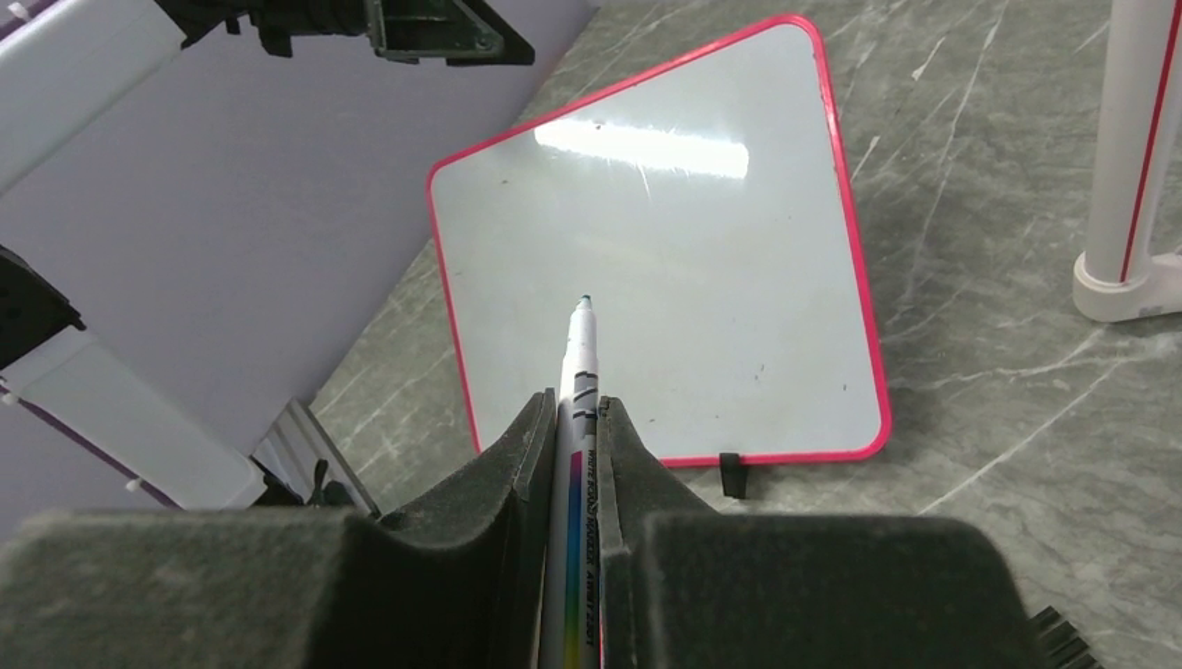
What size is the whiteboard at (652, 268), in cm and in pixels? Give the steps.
Actual size ~ 27.7 cm
Opposite edges: (617, 86), (691, 465)
Size in the image = sqrt((691 - 617)**2 + (465 - 86)**2) = 386 px
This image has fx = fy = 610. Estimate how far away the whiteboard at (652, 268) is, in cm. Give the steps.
Depth = focal length * actual size / size in the image = 610 * 27.7 / 386 = 43.8 cm
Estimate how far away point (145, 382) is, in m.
0.440
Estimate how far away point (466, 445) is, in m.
0.609
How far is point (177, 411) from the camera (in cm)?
45.8
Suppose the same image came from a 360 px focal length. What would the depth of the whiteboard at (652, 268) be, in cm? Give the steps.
Depth = focal length * actual size / size in the image = 360 * 27.7 / 386 = 25.8 cm
